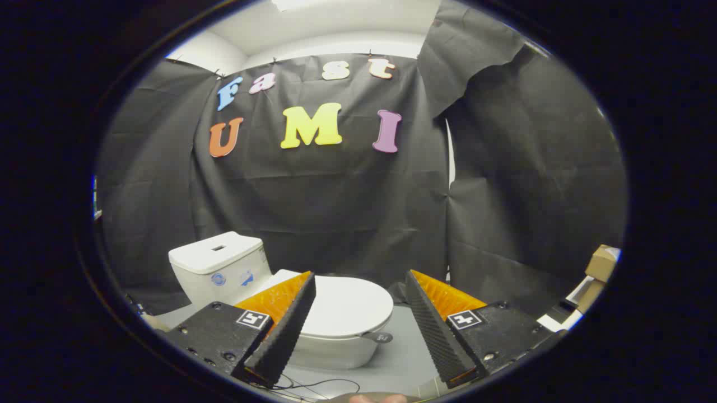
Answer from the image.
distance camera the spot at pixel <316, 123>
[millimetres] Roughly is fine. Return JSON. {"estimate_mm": 1015}
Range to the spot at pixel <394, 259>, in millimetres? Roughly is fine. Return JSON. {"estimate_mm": 1157}
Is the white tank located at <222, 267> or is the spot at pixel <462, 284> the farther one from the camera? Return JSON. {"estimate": "spot at pixel <462, 284>"}
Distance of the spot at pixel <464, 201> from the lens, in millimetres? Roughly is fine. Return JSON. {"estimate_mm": 843}
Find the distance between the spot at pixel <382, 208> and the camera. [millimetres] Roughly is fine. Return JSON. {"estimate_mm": 1135}
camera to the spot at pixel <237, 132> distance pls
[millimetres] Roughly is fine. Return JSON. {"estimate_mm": 980}
